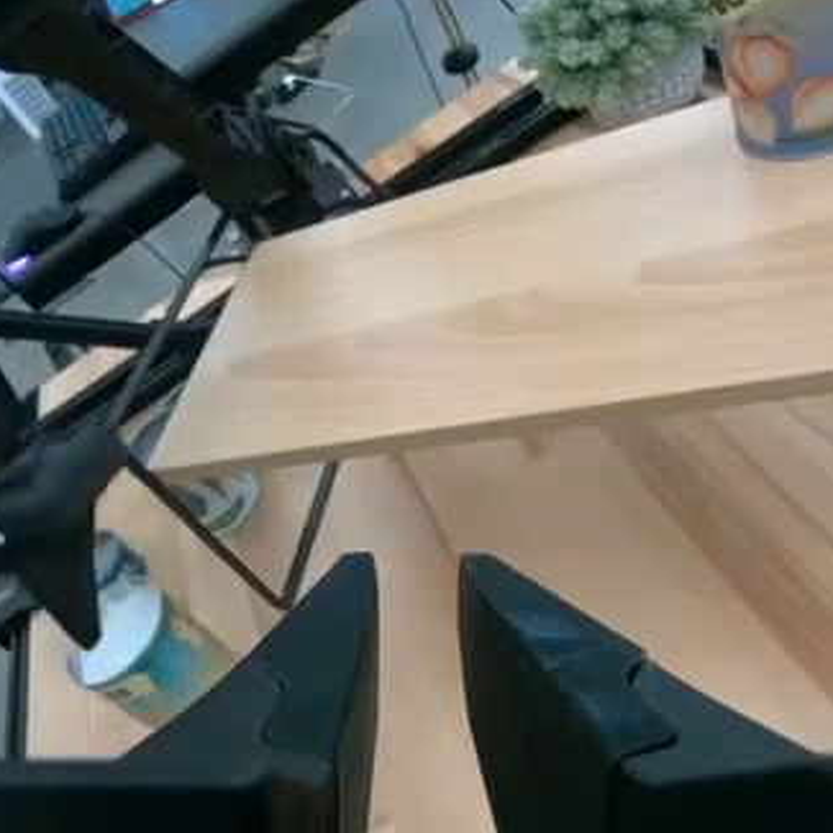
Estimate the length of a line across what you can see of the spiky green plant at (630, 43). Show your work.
Real size ≈ 12.5 cm
Edges: (526, 43), (695, 43)
Size in the image = 695 - 526 = 169 px
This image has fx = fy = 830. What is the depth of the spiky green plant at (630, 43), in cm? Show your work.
Depth = focal length * real size / size in the image = 830 * 12.5 / 169 = 61.4 cm
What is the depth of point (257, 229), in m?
0.696
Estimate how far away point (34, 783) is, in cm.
3.5
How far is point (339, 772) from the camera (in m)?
0.060
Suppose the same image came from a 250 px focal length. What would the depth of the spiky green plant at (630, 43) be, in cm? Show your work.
Depth = focal length * real size / size in the image = 250 * 12.5 / 169 = 18.5 cm
